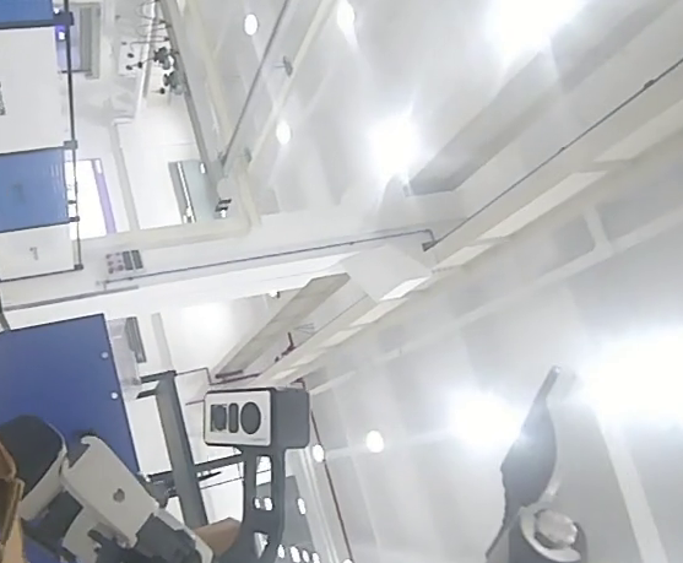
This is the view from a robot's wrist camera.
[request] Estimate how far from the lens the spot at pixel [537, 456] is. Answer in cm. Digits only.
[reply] 10.5
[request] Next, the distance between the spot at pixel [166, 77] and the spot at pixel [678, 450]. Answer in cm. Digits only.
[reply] 622.9
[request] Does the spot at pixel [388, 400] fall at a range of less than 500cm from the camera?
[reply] No
